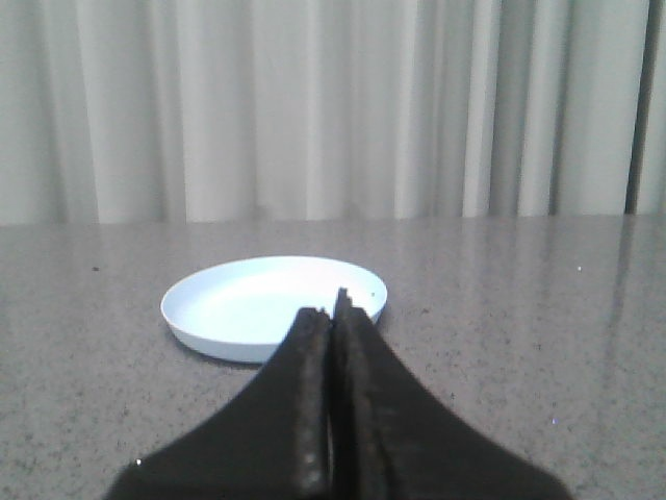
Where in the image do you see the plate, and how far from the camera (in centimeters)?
(251, 302), 46.1 centimeters

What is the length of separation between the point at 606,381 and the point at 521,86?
0.524 metres

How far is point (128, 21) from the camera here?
2.306 feet

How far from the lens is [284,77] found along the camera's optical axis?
0.722 m

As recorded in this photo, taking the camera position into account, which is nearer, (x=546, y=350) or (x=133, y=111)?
(x=546, y=350)

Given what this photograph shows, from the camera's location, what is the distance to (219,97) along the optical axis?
0.721m

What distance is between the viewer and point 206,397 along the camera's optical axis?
1.047 ft

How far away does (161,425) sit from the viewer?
29.3cm

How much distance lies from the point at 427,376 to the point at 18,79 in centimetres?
69.5

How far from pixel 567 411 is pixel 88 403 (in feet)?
0.939

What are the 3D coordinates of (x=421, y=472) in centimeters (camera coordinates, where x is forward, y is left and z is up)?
(6.0, -1.0, -2.9)

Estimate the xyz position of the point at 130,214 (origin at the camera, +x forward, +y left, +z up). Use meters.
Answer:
(0.769, 0.305, 0.019)

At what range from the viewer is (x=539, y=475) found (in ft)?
0.198

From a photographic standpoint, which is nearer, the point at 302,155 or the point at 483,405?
the point at 483,405

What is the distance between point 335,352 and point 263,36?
26.70 inches

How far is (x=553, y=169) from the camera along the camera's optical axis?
0.785 meters

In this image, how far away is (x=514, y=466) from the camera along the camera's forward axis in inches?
2.46

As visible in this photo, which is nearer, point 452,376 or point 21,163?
point 452,376
